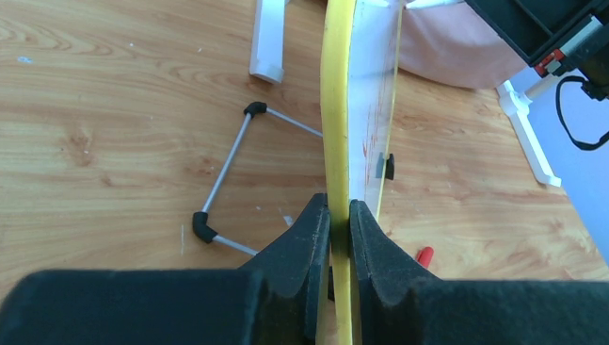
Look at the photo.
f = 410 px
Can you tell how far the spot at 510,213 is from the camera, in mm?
573 millimetres
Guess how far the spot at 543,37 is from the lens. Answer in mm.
273 millimetres
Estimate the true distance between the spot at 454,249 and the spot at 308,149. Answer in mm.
209 millimetres
